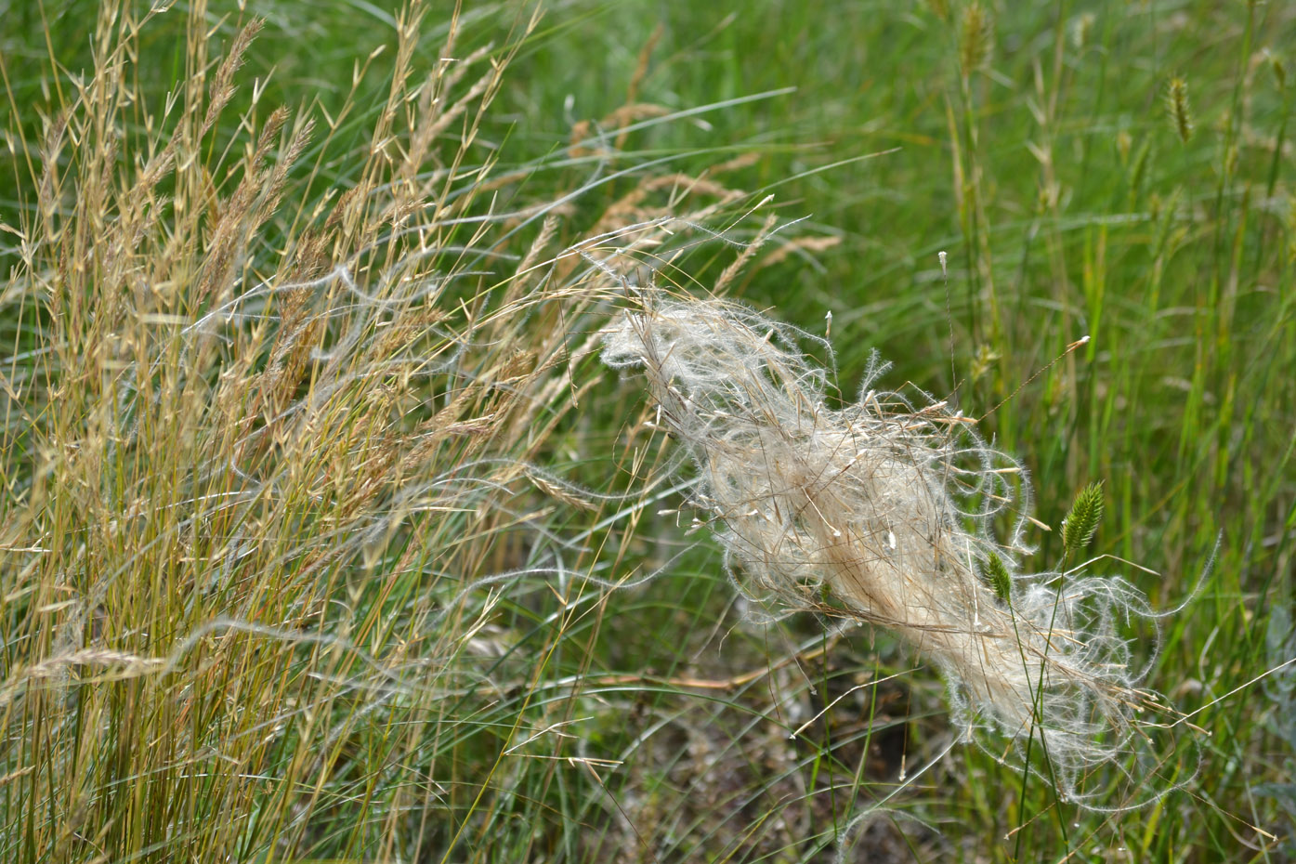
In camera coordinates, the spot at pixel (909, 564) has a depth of 64.3cm.
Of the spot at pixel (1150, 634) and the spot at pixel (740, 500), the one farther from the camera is the spot at pixel (1150, 634).
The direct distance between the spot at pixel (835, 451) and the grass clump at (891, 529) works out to 3.9cm.
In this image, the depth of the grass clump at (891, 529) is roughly 62.8cm.
